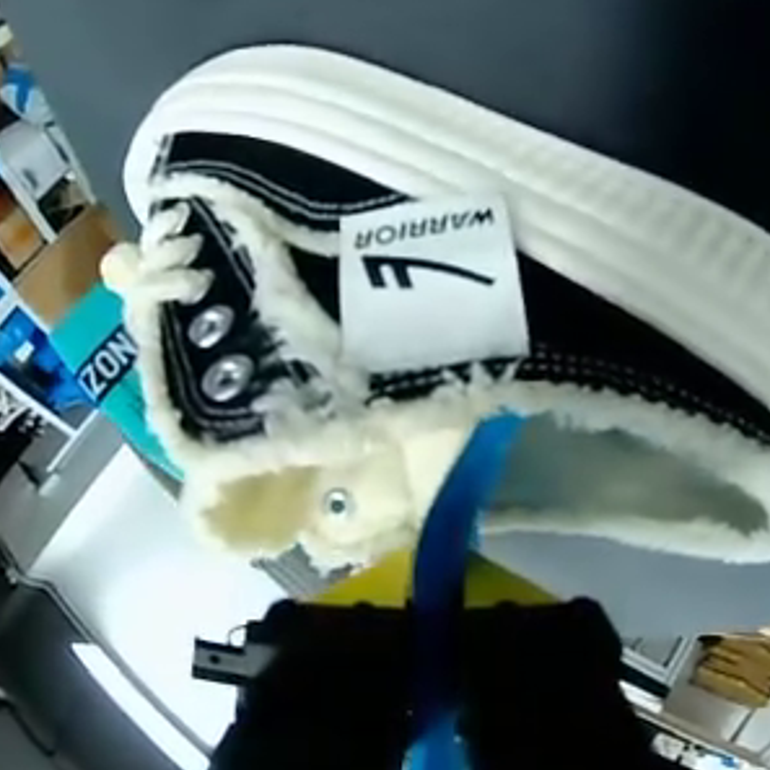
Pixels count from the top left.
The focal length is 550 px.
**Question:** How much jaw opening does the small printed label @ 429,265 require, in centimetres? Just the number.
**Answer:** 3.6

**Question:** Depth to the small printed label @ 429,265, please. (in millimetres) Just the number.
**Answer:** 109

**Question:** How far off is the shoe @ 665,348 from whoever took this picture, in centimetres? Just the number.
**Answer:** 10.0

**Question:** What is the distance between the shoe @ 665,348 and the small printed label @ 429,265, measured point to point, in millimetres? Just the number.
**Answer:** 50

